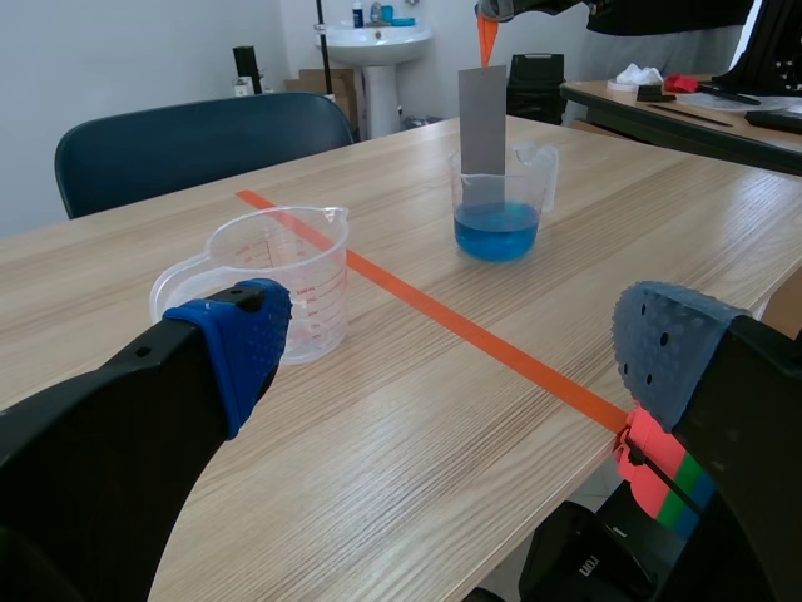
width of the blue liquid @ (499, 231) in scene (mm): 73
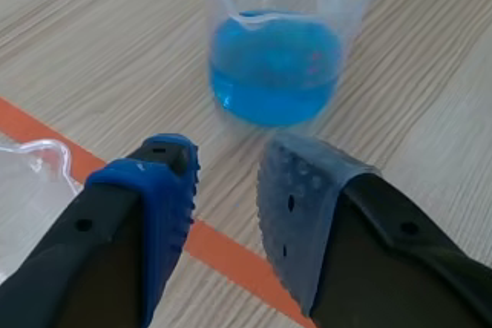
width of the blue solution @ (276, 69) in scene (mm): 71
